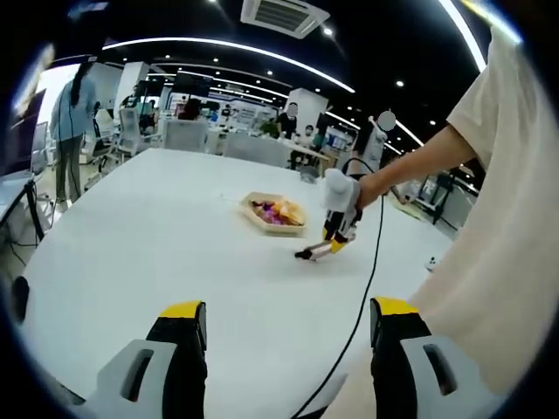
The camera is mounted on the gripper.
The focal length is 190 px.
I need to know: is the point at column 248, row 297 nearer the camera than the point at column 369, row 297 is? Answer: Yes
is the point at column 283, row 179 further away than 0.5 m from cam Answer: Yes
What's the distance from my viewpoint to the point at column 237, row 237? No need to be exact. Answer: ~0.42 m
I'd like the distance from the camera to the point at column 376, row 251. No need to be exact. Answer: ~0.56 m
